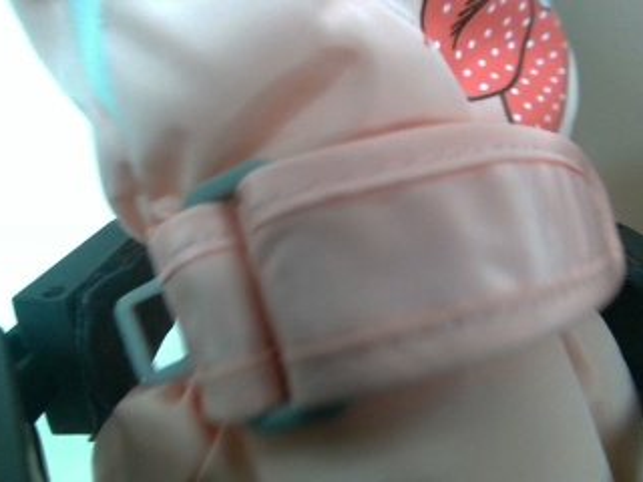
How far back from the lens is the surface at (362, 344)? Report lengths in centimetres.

5.0

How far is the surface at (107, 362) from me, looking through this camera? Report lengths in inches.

2.9

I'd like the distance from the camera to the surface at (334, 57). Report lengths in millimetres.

58

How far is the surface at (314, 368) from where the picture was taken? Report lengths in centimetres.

5.1

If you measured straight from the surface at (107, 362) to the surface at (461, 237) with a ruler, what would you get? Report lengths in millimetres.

60

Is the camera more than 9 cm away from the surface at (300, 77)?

Nope

